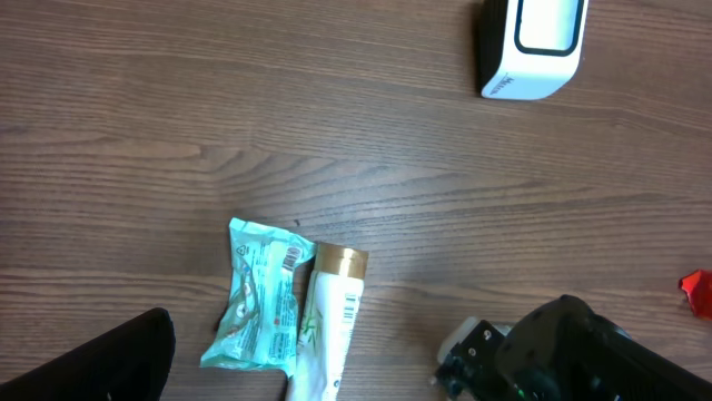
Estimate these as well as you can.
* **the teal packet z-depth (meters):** 0.304
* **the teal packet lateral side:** left
